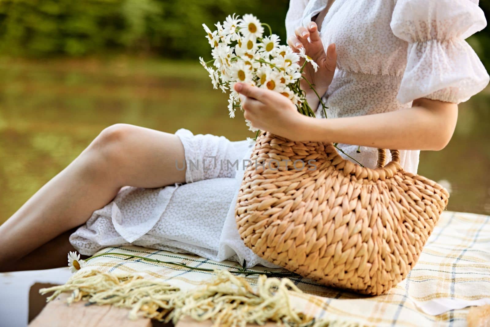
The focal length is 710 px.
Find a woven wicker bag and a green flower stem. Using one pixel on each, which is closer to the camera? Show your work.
Woven wicker bag: at (335, 214), depth ~ 125.9 cm
Green flower stem: at (197, 268), depth ~ 146.3 cm
Comparison: 125.9 < 146.3
Answer: woven wicker bag
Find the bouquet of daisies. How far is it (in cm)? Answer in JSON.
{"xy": [256, 62], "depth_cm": 126.5}
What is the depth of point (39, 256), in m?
1.634
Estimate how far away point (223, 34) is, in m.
1.314
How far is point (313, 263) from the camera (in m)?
1.260
